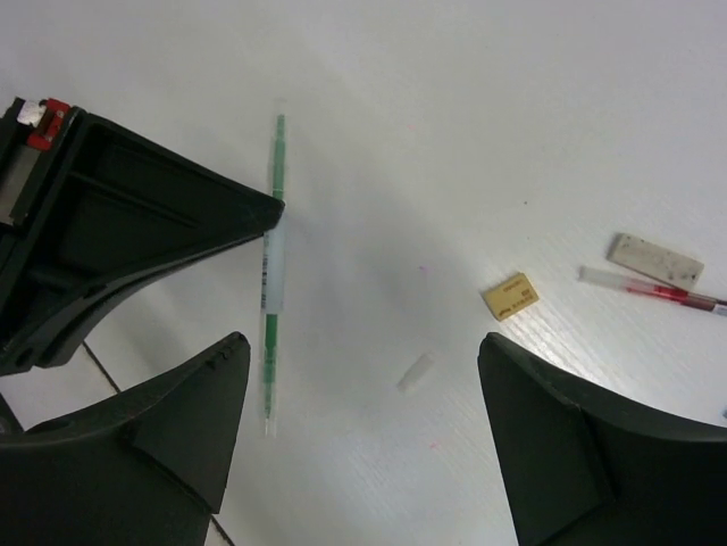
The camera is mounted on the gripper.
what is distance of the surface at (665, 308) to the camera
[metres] ~0.301 metres
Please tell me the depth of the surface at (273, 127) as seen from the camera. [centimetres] ~36.5 centimetres
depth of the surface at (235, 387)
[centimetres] ~13.2 centimetres
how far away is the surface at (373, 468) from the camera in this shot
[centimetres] ~33.5 centimetres
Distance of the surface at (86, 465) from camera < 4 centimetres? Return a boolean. false
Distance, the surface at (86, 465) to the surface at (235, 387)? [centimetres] ~7.0 centimetres
